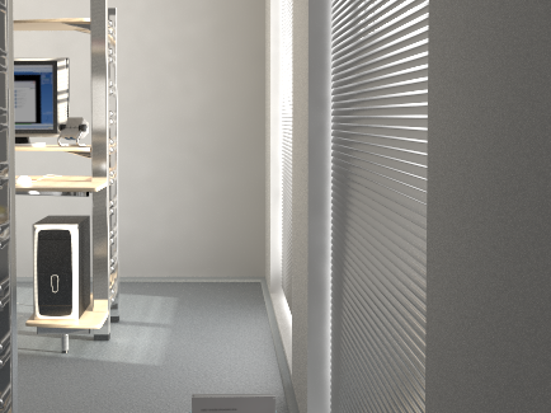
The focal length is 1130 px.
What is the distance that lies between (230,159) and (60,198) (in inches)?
42.9

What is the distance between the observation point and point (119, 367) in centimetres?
461

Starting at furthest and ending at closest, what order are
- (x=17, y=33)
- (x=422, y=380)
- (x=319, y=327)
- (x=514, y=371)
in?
(x=17, y=33)
(x=319, y=327)
(x=422, y=380)
(x=514, y=371)

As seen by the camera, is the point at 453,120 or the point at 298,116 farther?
the point at 298,116

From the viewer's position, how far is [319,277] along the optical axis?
343cm

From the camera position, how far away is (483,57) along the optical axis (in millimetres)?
1099

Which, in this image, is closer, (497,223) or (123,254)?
(497,223)

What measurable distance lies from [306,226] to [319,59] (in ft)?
1.68

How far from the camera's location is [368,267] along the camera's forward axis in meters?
2.51

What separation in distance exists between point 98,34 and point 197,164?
2.03 m

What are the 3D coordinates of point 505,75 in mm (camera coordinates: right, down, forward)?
(204, -116, 1011)

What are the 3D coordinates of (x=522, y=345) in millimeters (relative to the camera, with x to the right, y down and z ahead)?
(207, 116, 962)

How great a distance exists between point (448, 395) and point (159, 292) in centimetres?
537

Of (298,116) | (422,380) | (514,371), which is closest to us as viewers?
(514,371)

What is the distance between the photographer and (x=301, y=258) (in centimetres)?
370

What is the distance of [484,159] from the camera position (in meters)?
1.10

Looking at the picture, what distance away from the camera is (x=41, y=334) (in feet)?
17.4

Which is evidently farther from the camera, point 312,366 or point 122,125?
point 122,125

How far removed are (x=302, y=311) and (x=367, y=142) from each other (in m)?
1.19

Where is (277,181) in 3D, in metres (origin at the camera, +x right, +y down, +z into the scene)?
(0.01, -0.14, 6.21)

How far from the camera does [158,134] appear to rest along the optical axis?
6.96 metres

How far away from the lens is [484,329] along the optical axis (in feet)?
3.61

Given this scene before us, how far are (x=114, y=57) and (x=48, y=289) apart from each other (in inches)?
50.5
